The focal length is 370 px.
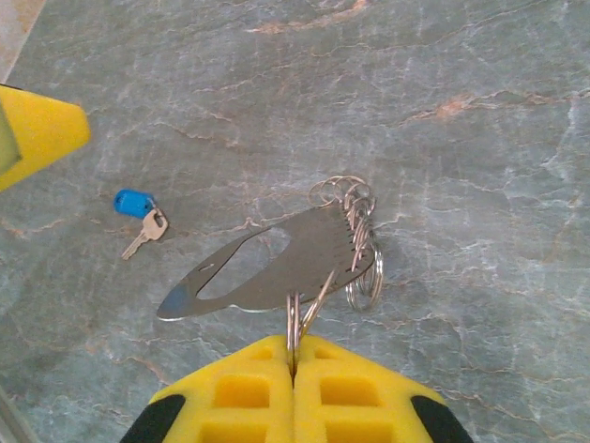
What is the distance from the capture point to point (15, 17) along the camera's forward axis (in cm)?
53.3

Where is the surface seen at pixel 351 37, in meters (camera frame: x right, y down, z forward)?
(0.041, -0.134, 0.262)

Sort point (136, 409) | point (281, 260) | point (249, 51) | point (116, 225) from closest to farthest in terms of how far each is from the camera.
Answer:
point (281, 260) < point (136, 409) < point (249, 51) < point (116, 225)

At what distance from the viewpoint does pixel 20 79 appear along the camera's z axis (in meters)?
0.458

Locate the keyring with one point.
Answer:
[275, 257]

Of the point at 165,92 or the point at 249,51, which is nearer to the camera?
the point at 249,51

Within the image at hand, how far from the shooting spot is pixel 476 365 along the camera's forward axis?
186 millimetres

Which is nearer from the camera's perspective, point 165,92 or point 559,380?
point 559,380

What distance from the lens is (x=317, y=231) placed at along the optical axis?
231mm

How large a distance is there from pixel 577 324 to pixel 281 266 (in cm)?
15.6

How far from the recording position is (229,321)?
253 mm

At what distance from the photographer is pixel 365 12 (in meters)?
0.262

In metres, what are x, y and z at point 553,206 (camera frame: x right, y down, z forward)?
(0.134, -0.008, 0.187)

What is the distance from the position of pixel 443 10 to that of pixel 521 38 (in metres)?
0.054

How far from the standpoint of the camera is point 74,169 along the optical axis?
0.368 meters

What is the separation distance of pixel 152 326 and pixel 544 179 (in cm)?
27.7

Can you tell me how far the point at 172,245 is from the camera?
0.290 metres

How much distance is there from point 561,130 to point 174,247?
0.869 feet
